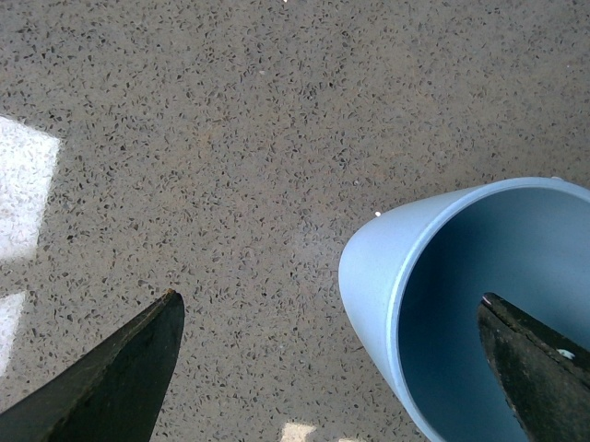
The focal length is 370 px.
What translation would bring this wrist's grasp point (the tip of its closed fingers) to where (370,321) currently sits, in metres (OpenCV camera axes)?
(0.013, 0.006, 0.005)

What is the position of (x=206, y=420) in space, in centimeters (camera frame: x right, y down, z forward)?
(-4.4, 9.8, 18.4)

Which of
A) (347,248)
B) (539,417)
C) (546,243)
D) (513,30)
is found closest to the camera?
(539,417)

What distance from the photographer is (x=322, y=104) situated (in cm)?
19.3

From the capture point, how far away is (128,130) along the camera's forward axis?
0.591ft

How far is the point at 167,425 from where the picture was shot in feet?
0.59

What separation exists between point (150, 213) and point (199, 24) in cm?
9.9

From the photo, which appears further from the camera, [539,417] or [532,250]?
[532,250]

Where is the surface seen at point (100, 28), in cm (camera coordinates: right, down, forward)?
(-9.5, -9.8, 18.0)

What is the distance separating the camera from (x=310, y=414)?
0.19 m

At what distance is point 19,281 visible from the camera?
0.17 meters

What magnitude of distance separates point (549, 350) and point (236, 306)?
13.8 centimetres

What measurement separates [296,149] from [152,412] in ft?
0.45

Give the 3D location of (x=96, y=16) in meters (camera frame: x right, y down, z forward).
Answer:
(-0.098, -0.104, 0.180)

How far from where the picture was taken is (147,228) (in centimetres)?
18.1

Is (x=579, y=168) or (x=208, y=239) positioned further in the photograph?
(x=579, y=168)

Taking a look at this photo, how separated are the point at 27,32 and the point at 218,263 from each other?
14.5cm

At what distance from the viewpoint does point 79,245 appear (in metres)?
0.18

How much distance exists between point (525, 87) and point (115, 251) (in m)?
0.24

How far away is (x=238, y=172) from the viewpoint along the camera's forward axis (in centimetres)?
18.6

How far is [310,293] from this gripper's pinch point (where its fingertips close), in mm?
90

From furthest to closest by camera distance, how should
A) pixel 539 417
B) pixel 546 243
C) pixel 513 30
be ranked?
pixel 513 30, pixel 546 243, pixel 539 417

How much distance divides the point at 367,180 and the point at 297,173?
0.123 feet

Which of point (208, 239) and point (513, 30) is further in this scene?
point (513, 30)

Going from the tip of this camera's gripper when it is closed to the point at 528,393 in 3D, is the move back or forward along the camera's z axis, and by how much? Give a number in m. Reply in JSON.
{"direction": "back", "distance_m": 0.020}

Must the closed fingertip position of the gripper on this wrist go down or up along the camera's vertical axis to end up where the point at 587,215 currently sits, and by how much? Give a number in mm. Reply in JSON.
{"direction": "up", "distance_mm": 24}

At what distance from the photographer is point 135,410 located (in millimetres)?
77
